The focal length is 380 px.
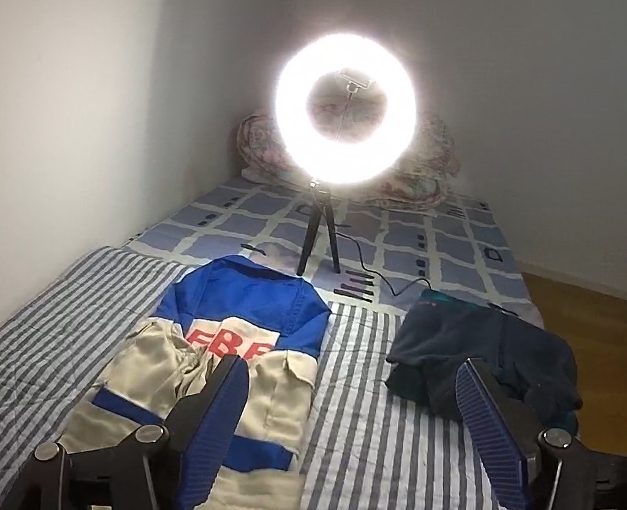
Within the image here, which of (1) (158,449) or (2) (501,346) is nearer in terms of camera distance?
(1) (158,449)

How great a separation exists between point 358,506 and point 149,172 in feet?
2.859

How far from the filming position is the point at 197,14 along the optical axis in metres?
0.844

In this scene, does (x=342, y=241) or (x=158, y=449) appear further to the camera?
(x=342, y=241)

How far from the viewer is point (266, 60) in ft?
4.422

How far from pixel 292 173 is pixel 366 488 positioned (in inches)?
41.44

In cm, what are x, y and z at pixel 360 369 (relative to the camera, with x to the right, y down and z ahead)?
(7.5, 18.6, 59.2)

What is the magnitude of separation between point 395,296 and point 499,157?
47.35 inches

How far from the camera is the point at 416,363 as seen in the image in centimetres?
53.1

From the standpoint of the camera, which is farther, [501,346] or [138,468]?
[501,346]

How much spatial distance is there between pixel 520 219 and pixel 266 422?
1.733 m

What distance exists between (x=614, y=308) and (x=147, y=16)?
2.385 metres

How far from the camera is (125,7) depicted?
0.596 metres

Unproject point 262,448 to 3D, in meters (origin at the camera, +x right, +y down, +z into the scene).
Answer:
(-0.065, 0.231, 0.408)

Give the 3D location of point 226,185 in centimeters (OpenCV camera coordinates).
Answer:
(-30.0, -23.7, 125.6)

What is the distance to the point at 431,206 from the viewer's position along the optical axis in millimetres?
1293

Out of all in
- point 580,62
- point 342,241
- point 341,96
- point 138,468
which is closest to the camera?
point 138,468

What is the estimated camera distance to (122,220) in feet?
2.765

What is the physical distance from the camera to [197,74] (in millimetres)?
955

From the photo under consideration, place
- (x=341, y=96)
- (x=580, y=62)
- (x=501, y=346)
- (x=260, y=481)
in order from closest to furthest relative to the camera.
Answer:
(x=260, y=481) < (x=501, y=346) < (x=341, y=96) < (x=580, y=62)

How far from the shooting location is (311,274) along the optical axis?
0.846 meters

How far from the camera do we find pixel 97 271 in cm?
70.3

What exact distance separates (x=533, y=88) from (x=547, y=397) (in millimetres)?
1529
